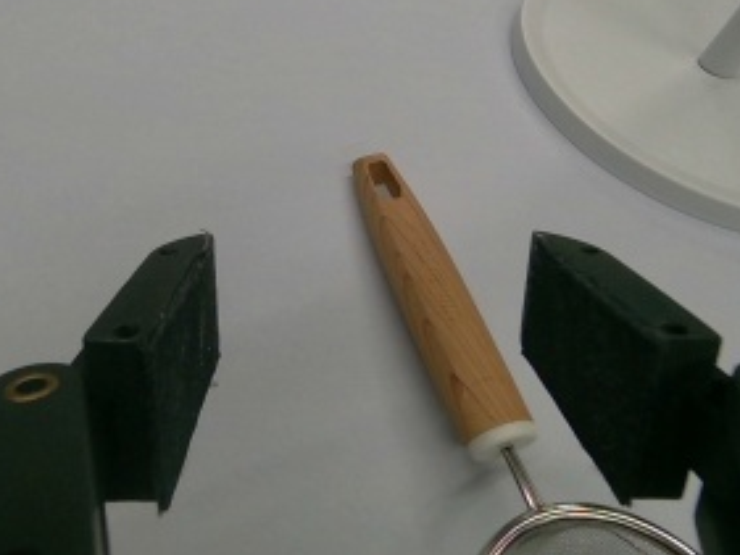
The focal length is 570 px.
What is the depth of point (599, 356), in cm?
8.0
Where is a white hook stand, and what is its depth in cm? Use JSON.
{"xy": [730, 132], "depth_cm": 26.2}
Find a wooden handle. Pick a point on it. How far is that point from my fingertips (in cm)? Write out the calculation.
Where the fingertips would meet: pixel (365, 274), depth ~ 11.2 cm
Wooden handle: pixel (462, 359), depth ~ 16.2 cm
Ahead = object depth - fingertip depth = 16.2 - 11.2 = 5.0 cm
Right of the fingertips ~ 3.2 cm
Down from the fingertips ~ 2.7 cm
Total distance = sqrt(ahead**2 + right**2 + down**2) = sqrt(5.0**2 + 3.2**2 + 2.7**2) = 6.5 cm
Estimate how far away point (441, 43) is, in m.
0.293
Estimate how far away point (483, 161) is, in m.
0.244
